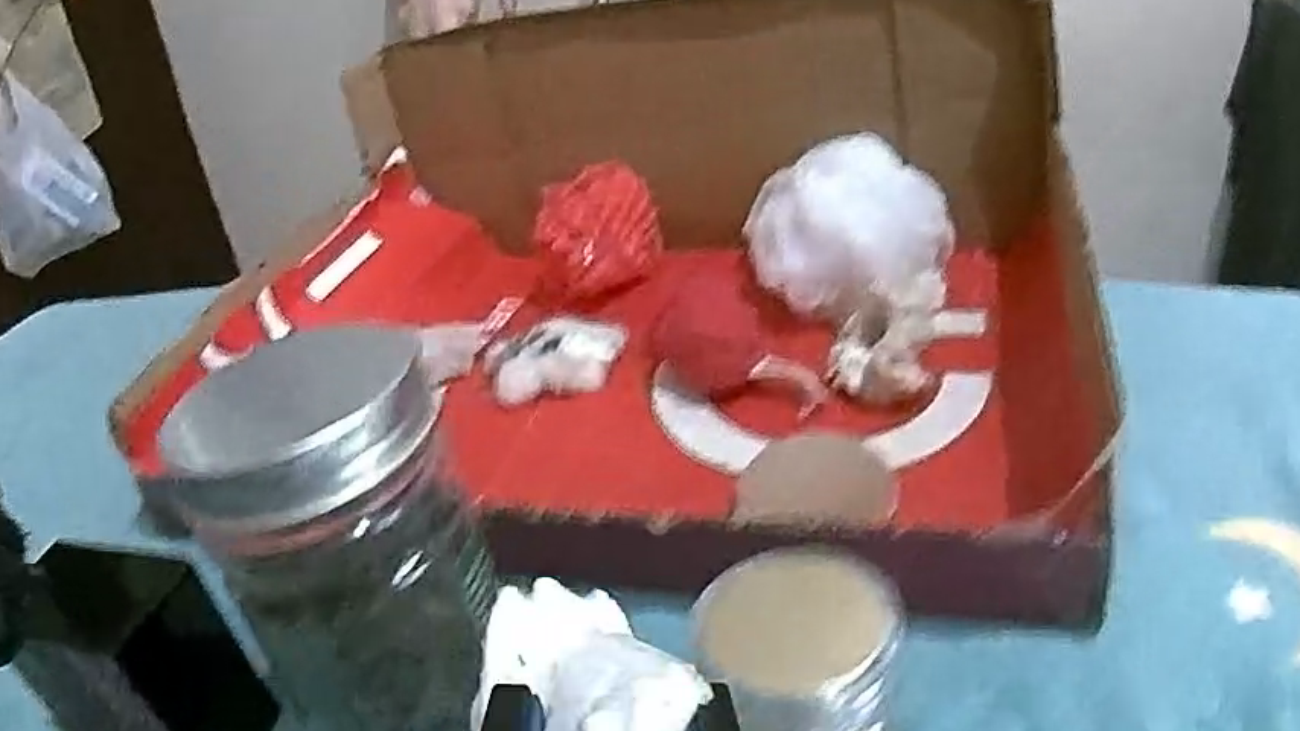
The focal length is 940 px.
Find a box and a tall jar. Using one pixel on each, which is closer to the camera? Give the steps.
Box: pixel (705, 90), depth ≈ 43.8 cm
Tall jar: pixel (308, 469), depth ≈ 15.8 cm
Comparison: 15.8 < 43.8
Closer: tall jar
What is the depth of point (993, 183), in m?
0.410
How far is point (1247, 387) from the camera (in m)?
0.315
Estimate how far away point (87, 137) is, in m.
1.420
